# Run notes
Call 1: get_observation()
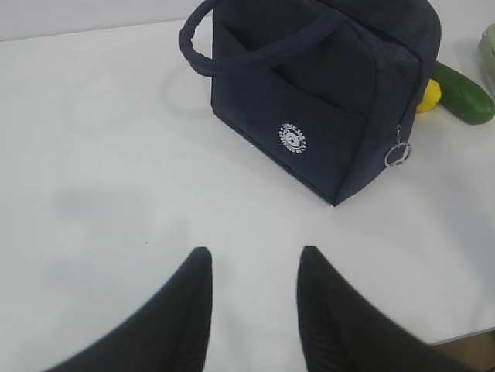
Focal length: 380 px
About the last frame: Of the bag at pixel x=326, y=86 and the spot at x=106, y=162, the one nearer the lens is the bag at pixel x=326, y=86.
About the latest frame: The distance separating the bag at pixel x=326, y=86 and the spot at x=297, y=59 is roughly 1.3 inches.
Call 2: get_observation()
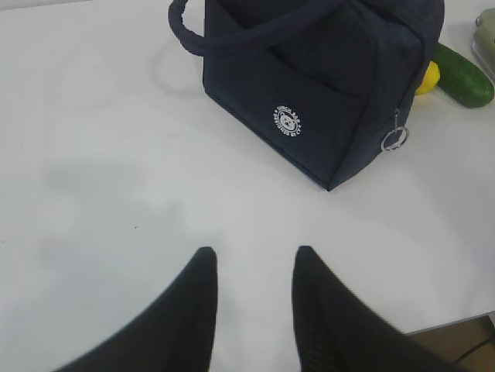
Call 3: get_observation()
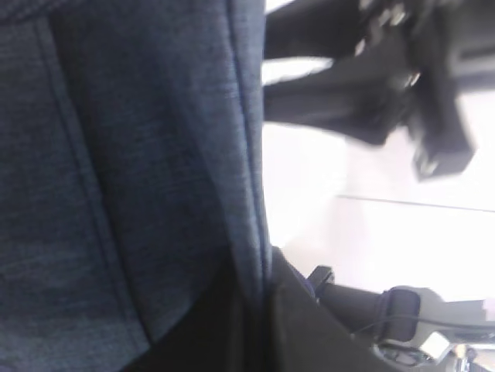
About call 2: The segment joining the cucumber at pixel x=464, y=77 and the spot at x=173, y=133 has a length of 13.7 inches.
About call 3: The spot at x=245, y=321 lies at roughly 3.4 inches from the camera.
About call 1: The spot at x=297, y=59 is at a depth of 12.6 inches.
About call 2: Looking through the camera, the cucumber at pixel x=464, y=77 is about 17.9 inches away.
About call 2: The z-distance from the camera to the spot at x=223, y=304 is 13.1 inches.
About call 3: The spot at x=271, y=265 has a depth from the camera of 3.9 inches.
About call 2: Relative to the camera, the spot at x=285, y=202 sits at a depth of 15.3 inches.
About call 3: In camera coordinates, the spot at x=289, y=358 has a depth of 2.5 inches.
